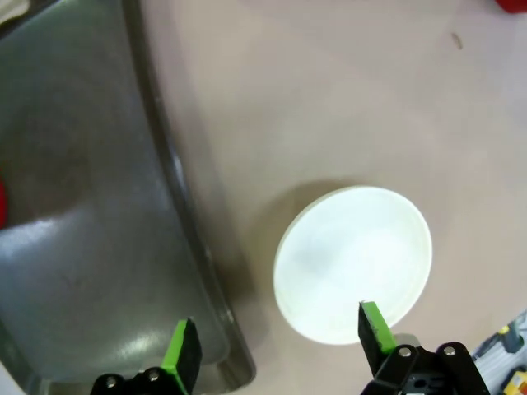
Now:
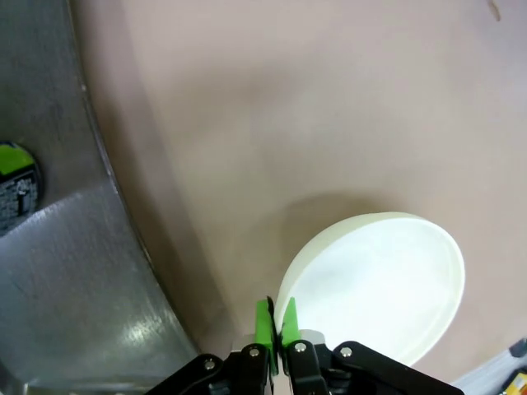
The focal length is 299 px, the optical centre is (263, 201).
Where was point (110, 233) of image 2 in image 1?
[162, 219]
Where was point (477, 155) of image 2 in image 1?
[446, 156]
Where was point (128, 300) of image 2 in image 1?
[171, 279]
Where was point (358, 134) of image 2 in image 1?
[353, 141]
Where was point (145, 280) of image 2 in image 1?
[188, 259]
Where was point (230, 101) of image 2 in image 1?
[261, 117]
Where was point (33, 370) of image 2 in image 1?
[60, 363]
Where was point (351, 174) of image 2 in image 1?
[349, 171]
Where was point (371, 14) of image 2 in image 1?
[360, 53]
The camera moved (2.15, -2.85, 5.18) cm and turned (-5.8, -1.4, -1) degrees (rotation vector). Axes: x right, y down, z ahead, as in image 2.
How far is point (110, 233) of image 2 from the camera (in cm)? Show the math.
In image 1: (162, 219)
Lens distortion: too large to triangulate
Estimated depth ≈ 16.1 cm
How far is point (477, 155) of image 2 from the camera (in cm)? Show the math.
In image 1: (446, 156)
Lens distortion: too large to triangulate
Estimated depth ≈ 16.2 cm
